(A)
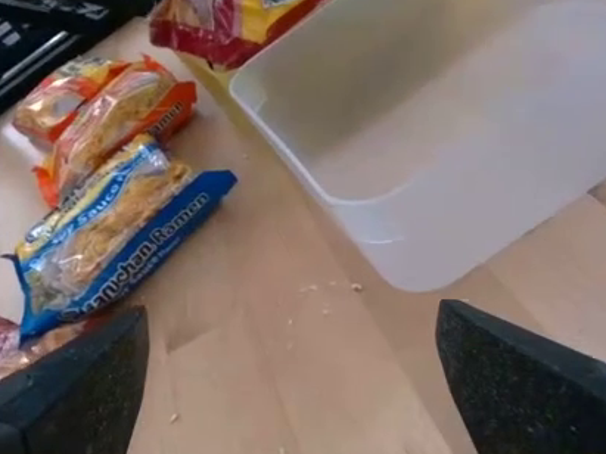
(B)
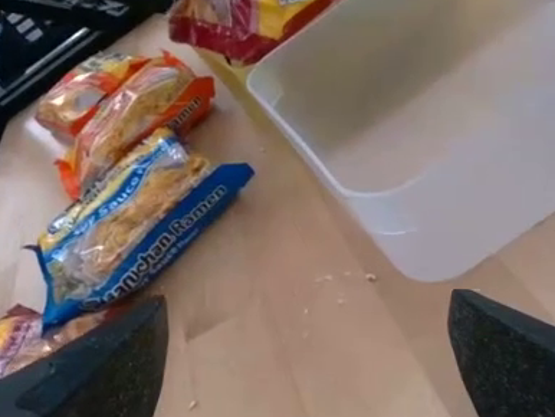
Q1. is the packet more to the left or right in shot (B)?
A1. left

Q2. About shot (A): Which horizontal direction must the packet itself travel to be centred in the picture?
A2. right

